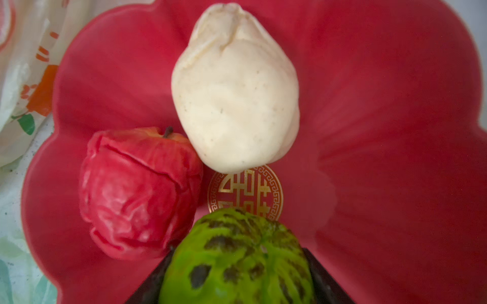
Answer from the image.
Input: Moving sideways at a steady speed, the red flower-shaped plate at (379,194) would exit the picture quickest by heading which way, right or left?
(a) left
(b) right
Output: b
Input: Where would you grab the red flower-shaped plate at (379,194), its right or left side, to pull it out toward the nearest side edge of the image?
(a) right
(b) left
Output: a
